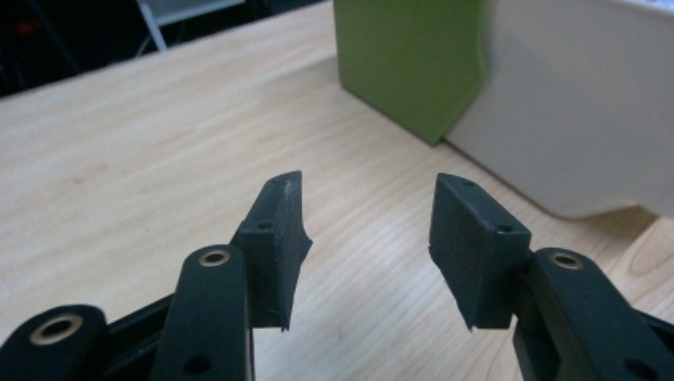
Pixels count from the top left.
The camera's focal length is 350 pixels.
- Judge whether point (231, 291) lies more than 1 in away from the camera. Yes or no?
- Yes
- Looking at this photo, is point (266, 213) farther from the camera than point (193, 127)? Yes or no?
- No
- For this photo, is point (358, 267) or point (40, 81) closer to the camera?
- Point (358, 267)
- Measure how much further back point (51, 61) is relative to point (30, 102). Use inches.
- Approximately 36.7 in
